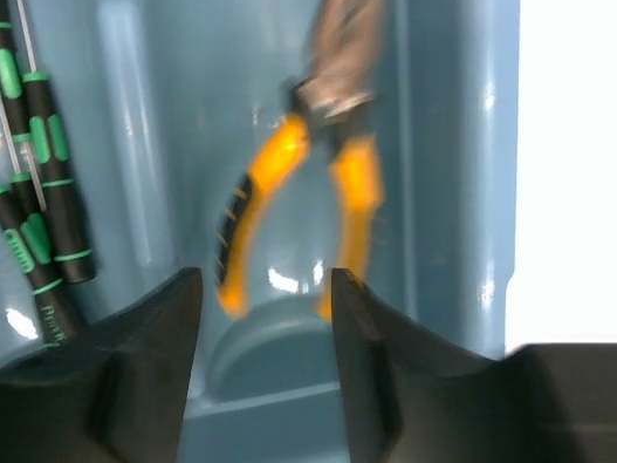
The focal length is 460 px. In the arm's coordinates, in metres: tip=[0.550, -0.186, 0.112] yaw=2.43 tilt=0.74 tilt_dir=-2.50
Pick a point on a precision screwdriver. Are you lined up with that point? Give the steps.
Precision screwdriver: pixel (64, 212)
Spot straight below the gripper: (239, 229)
Error right in the picture ≈ -0.080 m
Error up in the picture ≈ 0.013 m
Picture right, in the arm's axes = (cos(yaw), sin(yaw)) = (cos(2.43), sin(2.43)) = (-0.757, 0.653)
Picture up, in the arm's axes = (-sin(yaw), cos(yaw)) = (-0.653, -0.757)
Move = error right × picture right + error up × picture up = -0.080 × (-0.757, 0.653) + 0.013 × (-0.653, -0.757) = (0.052, -0.062) m
Target = tip + move = (0.550, -0.186) + (0.052, -0.062) = (0.602, -0.248) m
Length of the move = √(0.052² + (-0.062)²) = 0.081 m
Lined up (within 0.02 m)? 0.081 ≥ 0.02, so no
